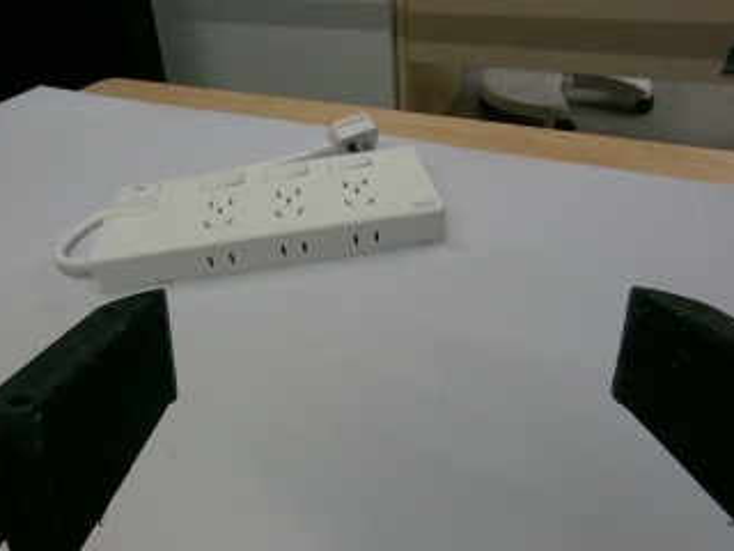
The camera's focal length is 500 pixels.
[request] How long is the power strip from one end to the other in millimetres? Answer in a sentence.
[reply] Tip to tip, the power strip measures about 210 mm.
